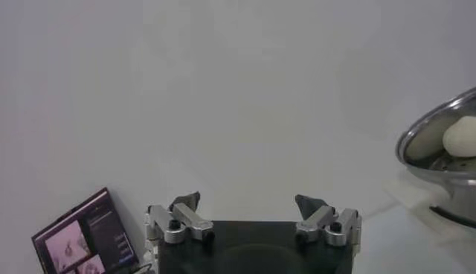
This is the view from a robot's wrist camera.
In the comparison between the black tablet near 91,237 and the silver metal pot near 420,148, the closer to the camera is the silver metal pot.
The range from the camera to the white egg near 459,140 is 37.9cm.
